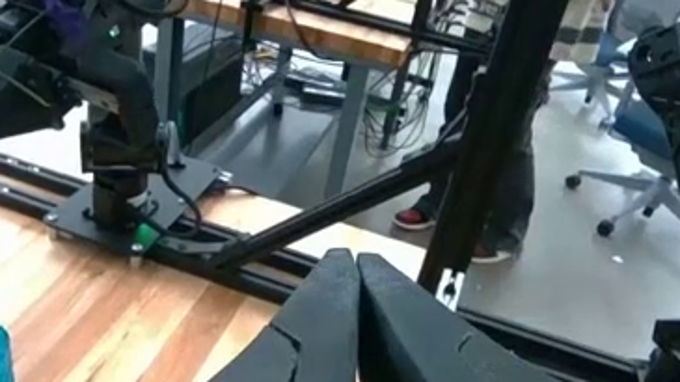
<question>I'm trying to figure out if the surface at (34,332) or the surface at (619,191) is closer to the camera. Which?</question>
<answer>the surface at (34,332)</answer>
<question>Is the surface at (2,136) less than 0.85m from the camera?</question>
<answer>yes</answer>
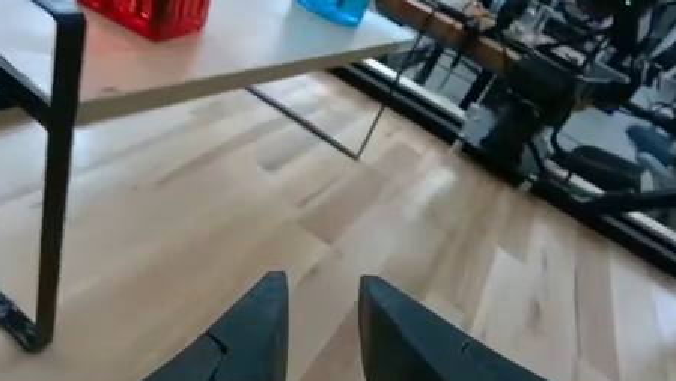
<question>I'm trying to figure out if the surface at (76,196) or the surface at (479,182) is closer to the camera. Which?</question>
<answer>the surface at (76,196)</answer>
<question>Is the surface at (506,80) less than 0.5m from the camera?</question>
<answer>no</answer>
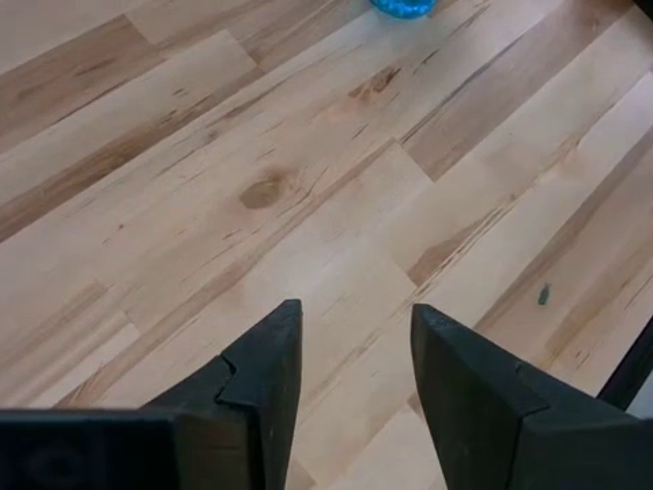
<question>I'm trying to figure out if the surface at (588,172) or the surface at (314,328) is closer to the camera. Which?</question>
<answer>the surface at (314,328)</answer>
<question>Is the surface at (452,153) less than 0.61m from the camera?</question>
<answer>yes</answer>
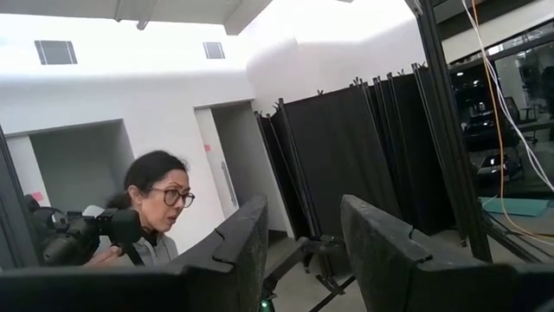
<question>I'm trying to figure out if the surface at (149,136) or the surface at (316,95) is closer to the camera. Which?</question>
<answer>the surface at (316,95)</answer>
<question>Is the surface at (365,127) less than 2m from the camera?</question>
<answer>no</answer>
